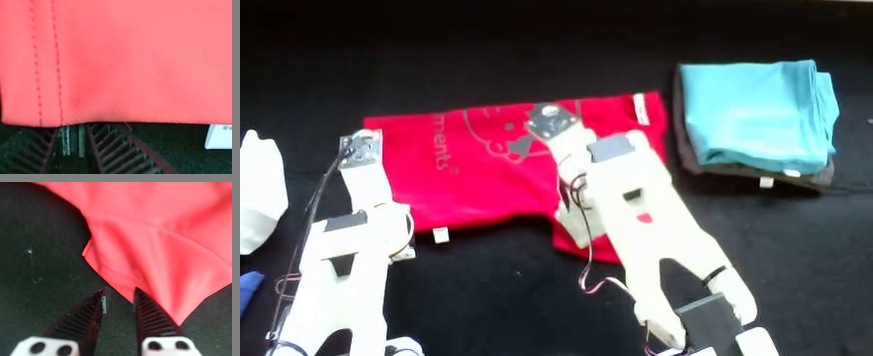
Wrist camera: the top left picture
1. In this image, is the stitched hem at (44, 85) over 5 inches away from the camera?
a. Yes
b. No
b
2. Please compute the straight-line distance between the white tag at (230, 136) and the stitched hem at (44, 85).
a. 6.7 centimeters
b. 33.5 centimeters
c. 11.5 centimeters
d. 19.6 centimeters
a
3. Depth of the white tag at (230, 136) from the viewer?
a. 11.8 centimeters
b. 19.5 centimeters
a
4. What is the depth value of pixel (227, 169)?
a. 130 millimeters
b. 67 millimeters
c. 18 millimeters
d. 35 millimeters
a
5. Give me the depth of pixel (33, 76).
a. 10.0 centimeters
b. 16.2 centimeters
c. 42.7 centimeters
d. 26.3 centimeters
a
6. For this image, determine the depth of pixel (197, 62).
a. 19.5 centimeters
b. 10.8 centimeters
b
